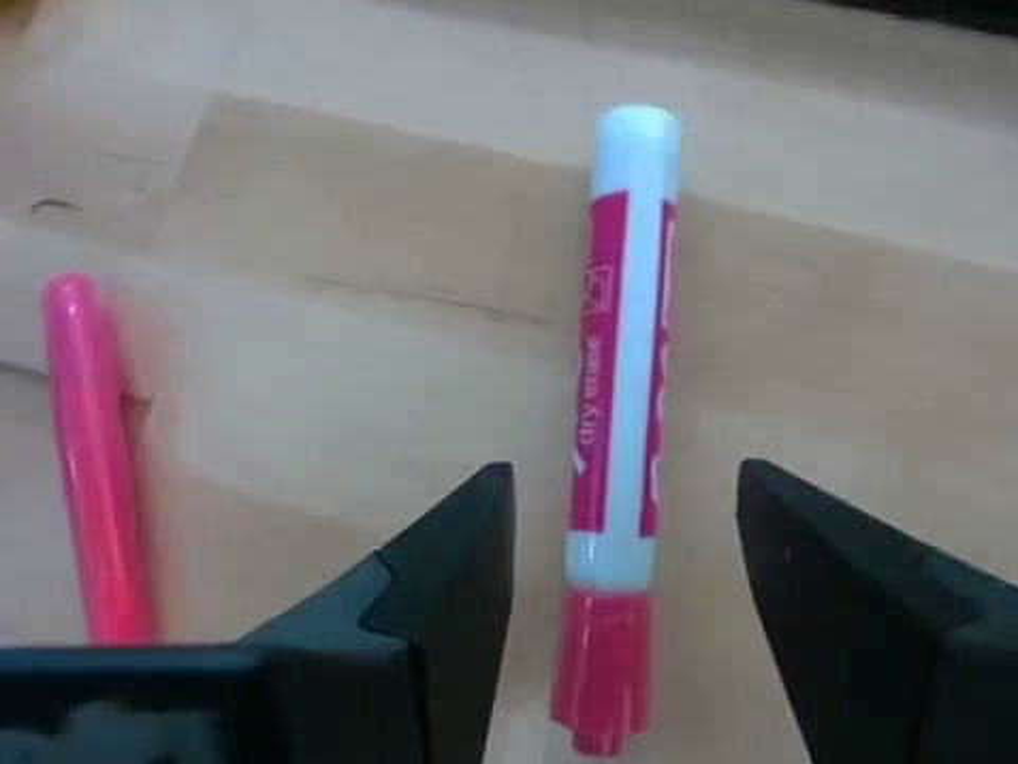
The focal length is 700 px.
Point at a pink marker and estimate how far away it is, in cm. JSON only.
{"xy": [613, 406], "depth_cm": 12.7}
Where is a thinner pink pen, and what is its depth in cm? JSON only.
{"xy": [92, 453], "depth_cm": 14.3}
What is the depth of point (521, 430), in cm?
14.5
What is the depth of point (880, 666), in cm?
6.9
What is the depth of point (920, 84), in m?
0.150
